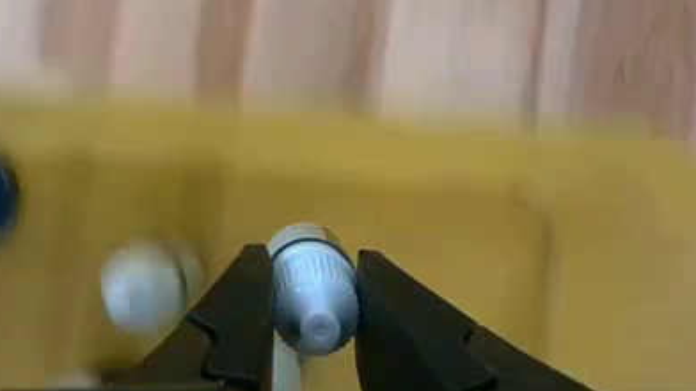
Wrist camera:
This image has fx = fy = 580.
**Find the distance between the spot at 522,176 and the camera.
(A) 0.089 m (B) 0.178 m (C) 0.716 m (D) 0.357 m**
(B)

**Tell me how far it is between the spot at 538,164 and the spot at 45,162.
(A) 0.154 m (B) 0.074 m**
(A)

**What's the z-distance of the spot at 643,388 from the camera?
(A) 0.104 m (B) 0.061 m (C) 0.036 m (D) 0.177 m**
(D)

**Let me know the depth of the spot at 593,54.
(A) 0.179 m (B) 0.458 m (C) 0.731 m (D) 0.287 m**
(A)

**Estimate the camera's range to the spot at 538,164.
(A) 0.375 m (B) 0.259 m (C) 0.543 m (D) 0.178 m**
(D)

